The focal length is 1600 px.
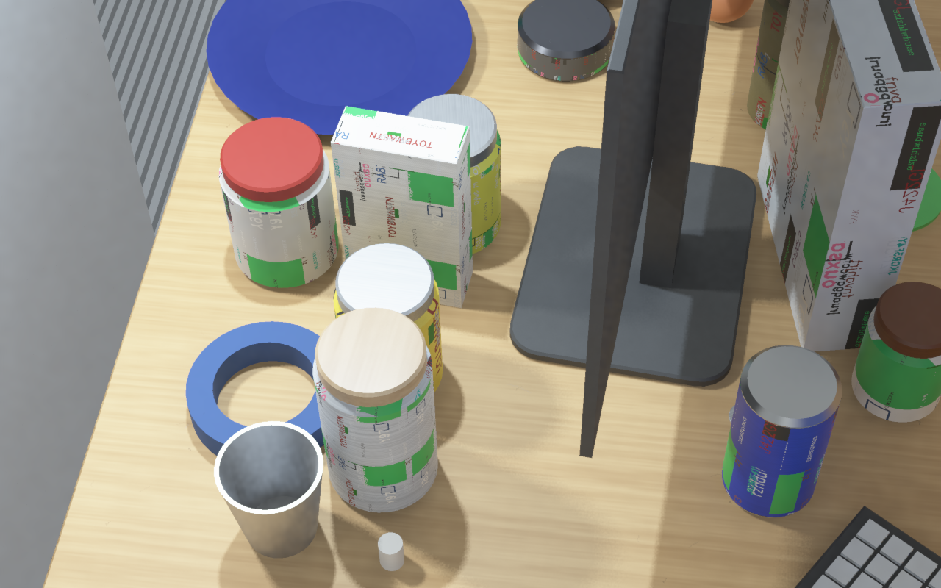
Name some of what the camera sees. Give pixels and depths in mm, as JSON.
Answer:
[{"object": "plate", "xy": [336, 56], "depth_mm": 1411}, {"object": "box", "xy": [407, 191], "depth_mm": 1145}]

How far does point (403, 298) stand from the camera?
109.9 cm

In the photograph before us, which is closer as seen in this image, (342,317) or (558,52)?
(342,317)

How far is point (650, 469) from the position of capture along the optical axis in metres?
1.146

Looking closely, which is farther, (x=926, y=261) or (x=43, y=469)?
(x=43, y=469)

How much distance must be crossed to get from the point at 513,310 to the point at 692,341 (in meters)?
0.138

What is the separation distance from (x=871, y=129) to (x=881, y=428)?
253 millimetres

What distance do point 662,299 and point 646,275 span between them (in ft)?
0.072

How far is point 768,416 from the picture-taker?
1029mm

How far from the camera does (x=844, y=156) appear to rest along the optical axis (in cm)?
105.4

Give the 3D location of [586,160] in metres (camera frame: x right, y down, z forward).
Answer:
(0.096, -0.110, 1.320)

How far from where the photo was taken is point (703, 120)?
4.463 ft

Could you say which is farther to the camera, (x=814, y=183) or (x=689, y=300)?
(x=689, y=300)

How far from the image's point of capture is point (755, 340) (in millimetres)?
1215

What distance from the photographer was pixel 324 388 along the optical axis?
40.81 inches

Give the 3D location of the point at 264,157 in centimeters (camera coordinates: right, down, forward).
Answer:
(-15.3, -10.1, 118.3)

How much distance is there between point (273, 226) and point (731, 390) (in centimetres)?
36.3

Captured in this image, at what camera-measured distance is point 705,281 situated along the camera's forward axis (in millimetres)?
1239
